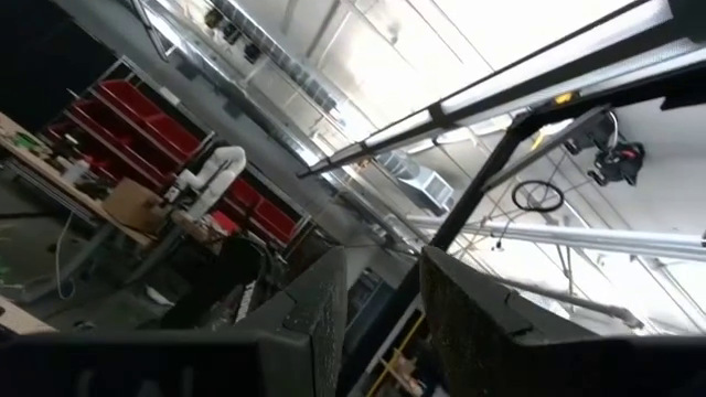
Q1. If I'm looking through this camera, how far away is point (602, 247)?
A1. Roughly 2.866m

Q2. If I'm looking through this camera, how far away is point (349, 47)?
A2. Roughly 3.567m

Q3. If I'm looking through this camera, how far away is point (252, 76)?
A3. Roughly 4.679m

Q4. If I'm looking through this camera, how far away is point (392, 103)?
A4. Roughly 3.766m

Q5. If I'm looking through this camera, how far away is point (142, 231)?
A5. Roughly 2.617m

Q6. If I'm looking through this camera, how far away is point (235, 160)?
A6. Roughly 2.612m

